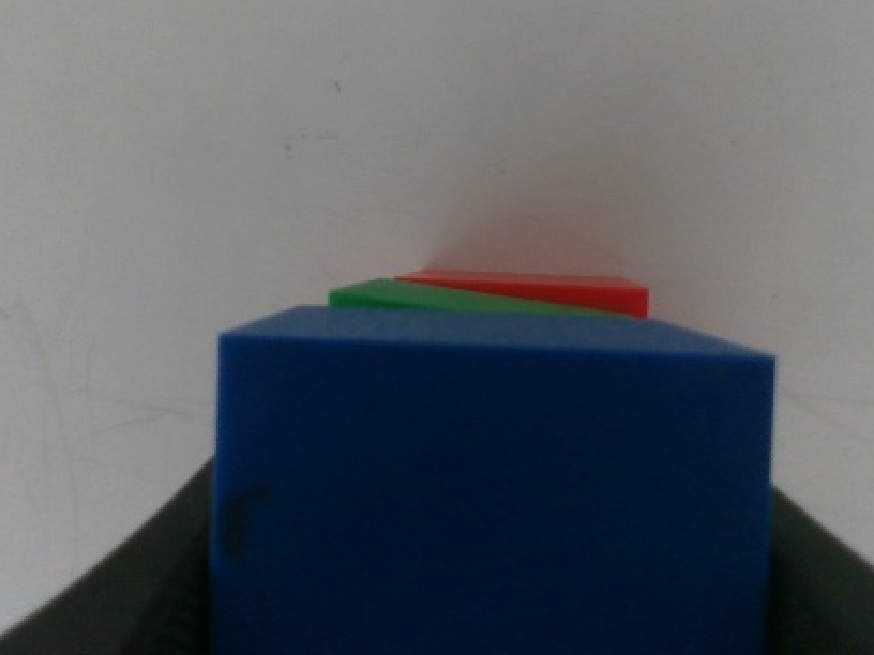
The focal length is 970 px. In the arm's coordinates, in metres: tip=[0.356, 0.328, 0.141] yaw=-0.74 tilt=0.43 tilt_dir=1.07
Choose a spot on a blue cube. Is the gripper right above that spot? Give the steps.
Blue cube: pixel (495, 474)
Where the gripper would land: (463, 535)
Offset right in the picture ≈ 0.005 m
Offset up in the picture ≈ 0.010 m
Picture right, in the arm's axes = (cos(yaw), sin(yaw)) = (cos(-0.74), sin(-0.74)) = (0.738, -0.674)
Picture up, in the arm's axes = (-sin(yaw), cos(yaw)) = (0.674, 0.738)
Move = offset right × picture right + offset up × picture up = 0.005 × (0.738, -0.674) + 0.010 × (0.674, 0.738) = (0.010, 0.004) m
Goal = tip + move = (0.356, 0.328) + (0.010, 0.004) = (0.366, 0.332) m
Distance to move = √(0.010² + 0.004²) = 0.011 m
Lined up (within 0.02 m)? 0.011 < 0.02, so yes
